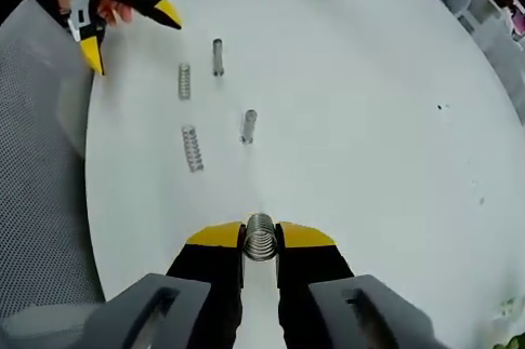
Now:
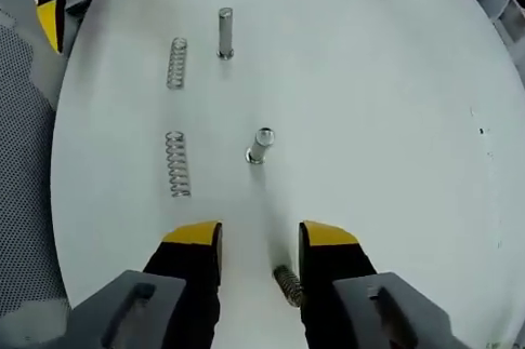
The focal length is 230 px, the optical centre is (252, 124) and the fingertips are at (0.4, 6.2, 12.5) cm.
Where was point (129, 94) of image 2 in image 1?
[150, 105]
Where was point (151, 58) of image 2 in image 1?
[164, 79]
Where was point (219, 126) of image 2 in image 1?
[219, 122]
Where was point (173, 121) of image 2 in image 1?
[186, 121]
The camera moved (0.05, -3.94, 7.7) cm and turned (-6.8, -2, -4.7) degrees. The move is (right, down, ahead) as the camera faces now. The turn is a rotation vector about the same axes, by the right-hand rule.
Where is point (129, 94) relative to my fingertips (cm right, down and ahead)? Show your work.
In image 1: (150, 105)
Lens distortion: too large to triangulate
Depth by eye ≈ 19.8 cm
Right of the camera ≈ -11.9 cm
Down from the camera ≈ -2.9 cm
Offset = (right, down, depth) - fingertips = (-11.9, -2.9, 19.8) - (0.4, 6.2, 12.5) = (-12.3, -9.1, 7.3) cm
Between the fingers? no
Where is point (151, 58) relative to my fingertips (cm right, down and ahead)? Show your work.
In image 1: (164, 79)
Lens distortion: too large to triangulate
Depth by eye ≈ 21.4 cm
Right of the camera ≈ -10.5 cm
Down from the camera ≈ -6.8 cm
Offset = (right, down, depth) - fingertips = (-10.5, -6.8, 21.4) - (0.4, 6.2, 12.5) = (-10.9, -13.0, 8.9) cm
Between the fingers? no
